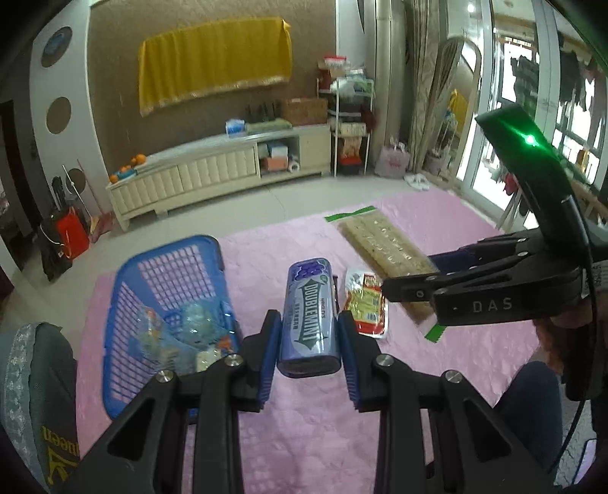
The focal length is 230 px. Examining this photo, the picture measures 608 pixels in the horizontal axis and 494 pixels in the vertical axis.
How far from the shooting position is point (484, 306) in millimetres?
80

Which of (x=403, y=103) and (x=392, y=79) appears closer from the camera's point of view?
(x=392, y=79)

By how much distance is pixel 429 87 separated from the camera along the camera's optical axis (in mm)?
1344

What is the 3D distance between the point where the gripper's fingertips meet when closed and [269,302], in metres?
0.261

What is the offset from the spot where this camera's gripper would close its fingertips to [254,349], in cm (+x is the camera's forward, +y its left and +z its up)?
(-4.5, 2.1, -0.3)

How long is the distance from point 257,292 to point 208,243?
128 mm

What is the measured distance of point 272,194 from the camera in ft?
5.042

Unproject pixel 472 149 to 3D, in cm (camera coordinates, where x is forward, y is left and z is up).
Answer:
(136.9, -130.8, 83.1)

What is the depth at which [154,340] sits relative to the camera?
25.0 centimetres

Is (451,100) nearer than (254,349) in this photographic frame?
No

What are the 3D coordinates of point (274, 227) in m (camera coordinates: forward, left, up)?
(0.537, 0.076, 0.063)

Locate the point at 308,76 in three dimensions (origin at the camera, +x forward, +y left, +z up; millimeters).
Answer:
(1451, -10, 1409)

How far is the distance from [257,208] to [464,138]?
65.51 inches

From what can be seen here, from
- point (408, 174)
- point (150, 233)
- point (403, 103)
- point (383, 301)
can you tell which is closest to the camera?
point (383, 301)

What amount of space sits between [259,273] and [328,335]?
347 mm

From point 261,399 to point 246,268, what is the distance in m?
0.388

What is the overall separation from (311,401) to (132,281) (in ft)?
1.010

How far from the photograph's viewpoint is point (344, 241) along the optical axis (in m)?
0.496

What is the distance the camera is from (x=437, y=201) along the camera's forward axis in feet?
2.133

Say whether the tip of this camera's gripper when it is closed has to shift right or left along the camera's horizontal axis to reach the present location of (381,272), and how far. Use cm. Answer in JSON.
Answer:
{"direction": "right", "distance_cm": 5.5}

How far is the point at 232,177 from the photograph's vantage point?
4.795 ft

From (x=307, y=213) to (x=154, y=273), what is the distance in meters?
1.119

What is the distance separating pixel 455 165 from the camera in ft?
5.044

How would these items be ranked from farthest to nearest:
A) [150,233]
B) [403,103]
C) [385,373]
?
[403,103] → [150,233] → [385,373]

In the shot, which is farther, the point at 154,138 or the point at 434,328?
the point at 154,138

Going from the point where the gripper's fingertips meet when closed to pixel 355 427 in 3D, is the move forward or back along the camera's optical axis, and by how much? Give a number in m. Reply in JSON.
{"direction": "forward", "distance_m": 0.096}

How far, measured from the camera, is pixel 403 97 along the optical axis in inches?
57.45
